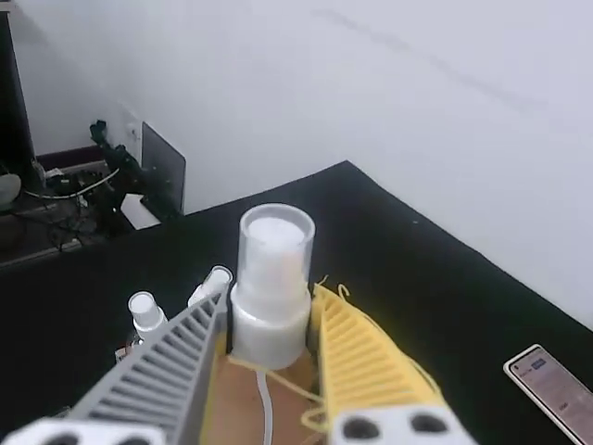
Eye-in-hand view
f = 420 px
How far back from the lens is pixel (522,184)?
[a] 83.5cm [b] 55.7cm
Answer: b
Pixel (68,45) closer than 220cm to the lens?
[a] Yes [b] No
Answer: a
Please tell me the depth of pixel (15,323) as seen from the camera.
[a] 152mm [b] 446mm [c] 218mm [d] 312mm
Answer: b
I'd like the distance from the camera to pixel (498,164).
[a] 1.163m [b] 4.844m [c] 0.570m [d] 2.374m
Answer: c
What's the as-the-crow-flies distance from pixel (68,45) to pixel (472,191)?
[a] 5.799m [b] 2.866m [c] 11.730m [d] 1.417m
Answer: d
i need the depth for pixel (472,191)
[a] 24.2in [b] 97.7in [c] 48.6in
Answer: a
